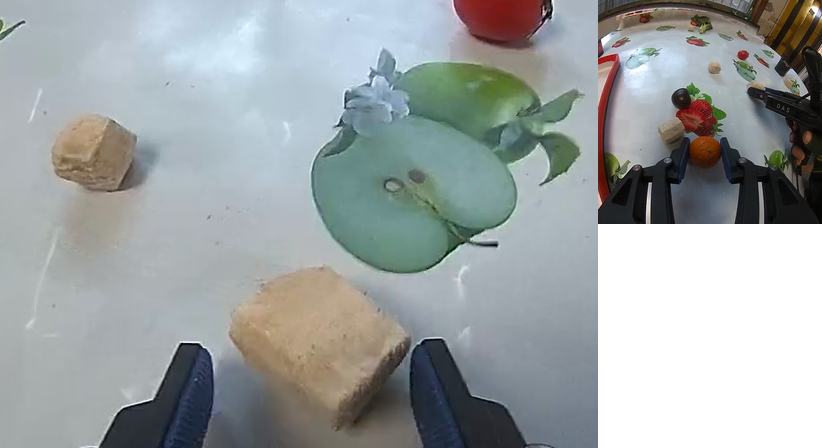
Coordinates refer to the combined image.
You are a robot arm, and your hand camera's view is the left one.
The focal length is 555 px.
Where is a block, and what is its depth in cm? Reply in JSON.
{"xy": [318, 359], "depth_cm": 10.8}
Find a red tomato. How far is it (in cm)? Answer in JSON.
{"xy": [503, 1], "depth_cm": 17.9}
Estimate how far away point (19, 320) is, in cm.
14.8
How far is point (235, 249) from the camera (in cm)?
15.4
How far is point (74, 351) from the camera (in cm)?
14.0
